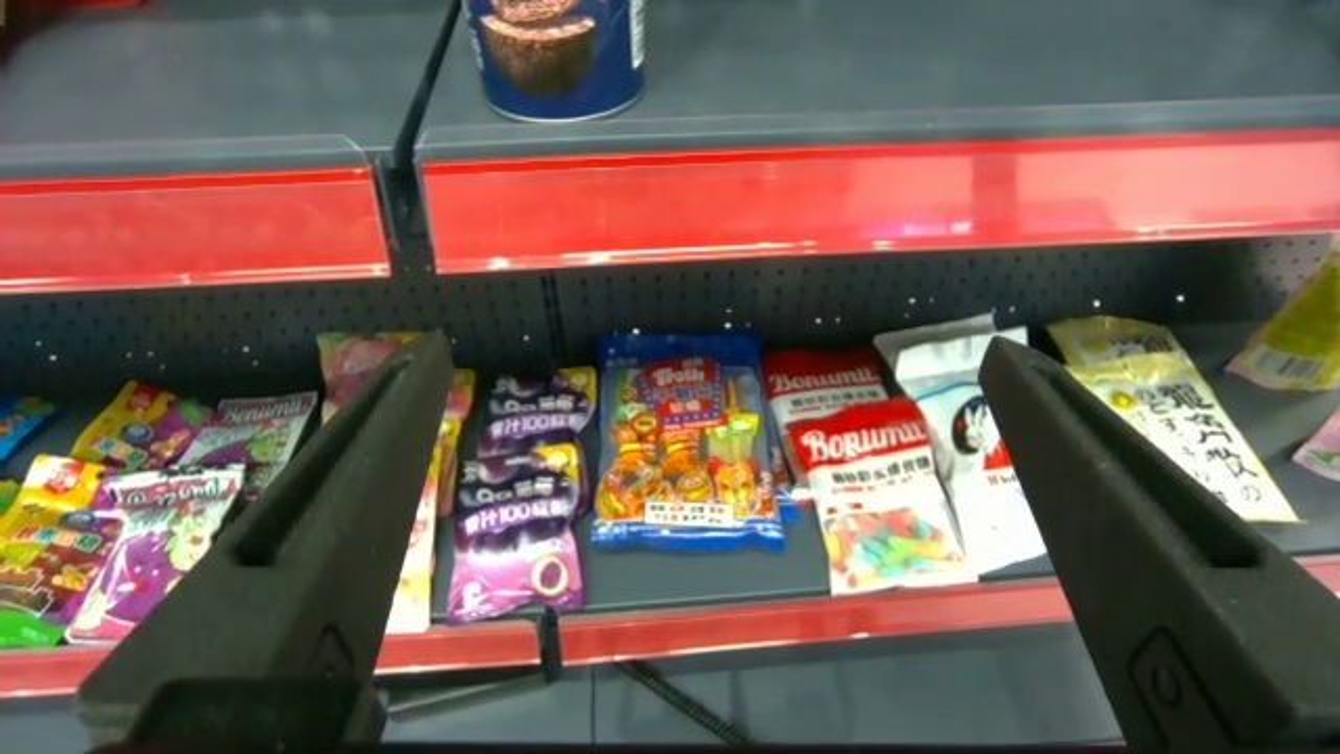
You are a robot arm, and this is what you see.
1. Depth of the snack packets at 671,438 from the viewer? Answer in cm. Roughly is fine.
That's 62cm.
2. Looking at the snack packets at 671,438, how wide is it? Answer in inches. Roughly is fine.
Just about 6in.
